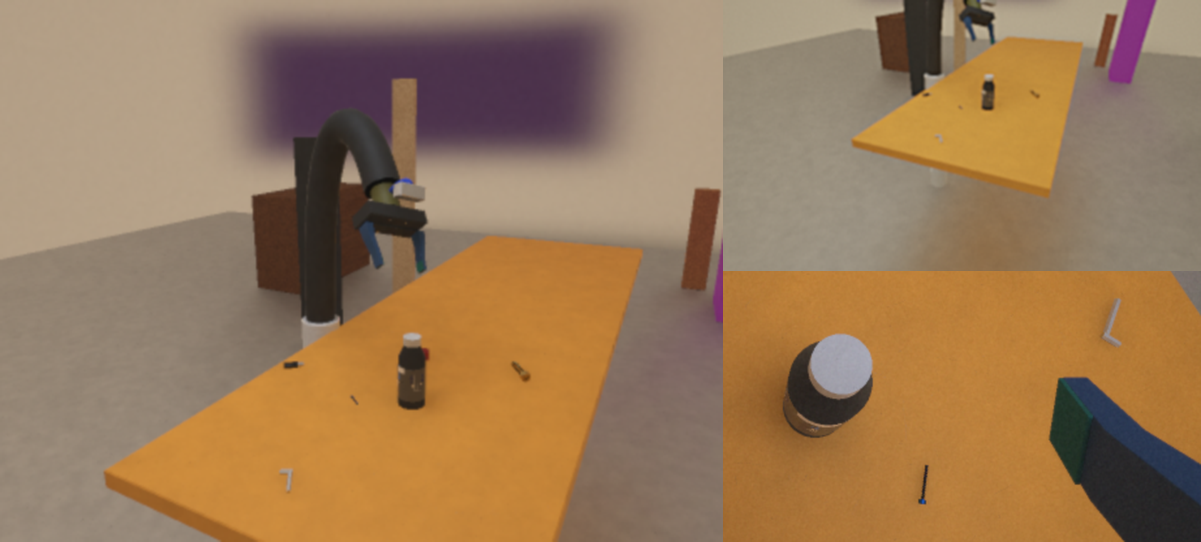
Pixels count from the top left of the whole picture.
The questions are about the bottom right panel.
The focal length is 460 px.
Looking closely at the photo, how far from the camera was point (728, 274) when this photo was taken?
31.5cm

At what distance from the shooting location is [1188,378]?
18.47 inches

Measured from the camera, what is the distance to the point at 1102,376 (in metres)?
0.431

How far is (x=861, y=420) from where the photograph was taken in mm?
339
